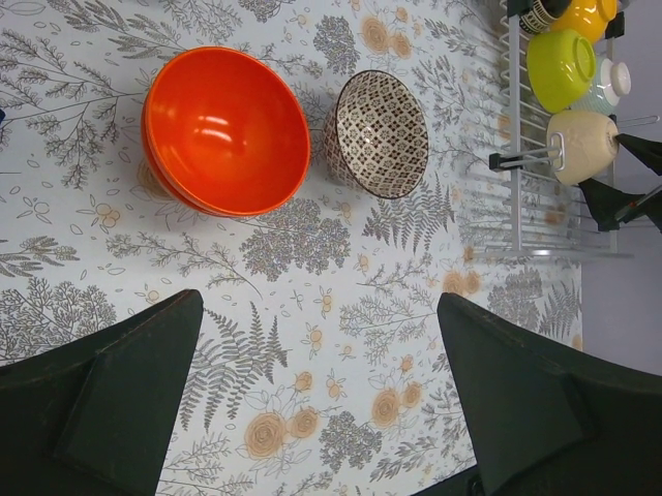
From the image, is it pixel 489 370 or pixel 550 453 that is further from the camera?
pixel 489 370

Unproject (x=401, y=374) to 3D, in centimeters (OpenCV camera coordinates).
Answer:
(8.9, 13.9, 45.7)

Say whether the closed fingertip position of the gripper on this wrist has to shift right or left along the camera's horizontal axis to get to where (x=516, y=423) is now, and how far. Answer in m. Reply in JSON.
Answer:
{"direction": "right", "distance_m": 0.045}

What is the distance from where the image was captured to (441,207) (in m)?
0.503

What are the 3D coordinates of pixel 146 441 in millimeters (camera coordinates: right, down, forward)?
(-46, 50, 105)

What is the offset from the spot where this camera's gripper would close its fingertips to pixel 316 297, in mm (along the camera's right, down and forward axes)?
(-5, 26, 243)

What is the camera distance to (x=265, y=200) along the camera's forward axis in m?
0.283

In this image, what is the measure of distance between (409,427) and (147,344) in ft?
1.392

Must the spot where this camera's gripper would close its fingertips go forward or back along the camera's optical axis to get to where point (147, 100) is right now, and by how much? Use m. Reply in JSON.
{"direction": "forward", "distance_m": 0.086}

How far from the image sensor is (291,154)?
0.298 metres

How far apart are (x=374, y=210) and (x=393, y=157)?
0.059 meters

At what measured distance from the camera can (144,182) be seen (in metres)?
0.305

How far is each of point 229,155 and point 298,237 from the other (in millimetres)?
111

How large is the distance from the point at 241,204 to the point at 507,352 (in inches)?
8.65

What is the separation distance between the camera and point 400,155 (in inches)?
16.26

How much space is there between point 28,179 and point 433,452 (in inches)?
19.33

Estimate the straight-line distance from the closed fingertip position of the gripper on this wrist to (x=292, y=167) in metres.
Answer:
0.167

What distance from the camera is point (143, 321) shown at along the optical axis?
0.354ft

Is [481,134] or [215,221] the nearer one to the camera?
[215,221]

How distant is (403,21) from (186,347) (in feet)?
1.560

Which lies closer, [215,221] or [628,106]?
[215,221]

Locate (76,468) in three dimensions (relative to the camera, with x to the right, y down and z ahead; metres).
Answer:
(-0.047, 0.041, 0.076)

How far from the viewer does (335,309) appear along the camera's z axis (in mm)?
406

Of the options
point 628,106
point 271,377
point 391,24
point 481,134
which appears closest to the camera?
point 271,377

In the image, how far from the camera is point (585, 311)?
74.5 cm

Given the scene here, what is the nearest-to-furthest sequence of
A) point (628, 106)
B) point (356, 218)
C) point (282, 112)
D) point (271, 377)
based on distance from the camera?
point (282, 112) → point (271, 377) → point (356, 218) → point (628, 106)

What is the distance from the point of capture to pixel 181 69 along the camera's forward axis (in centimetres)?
25.5
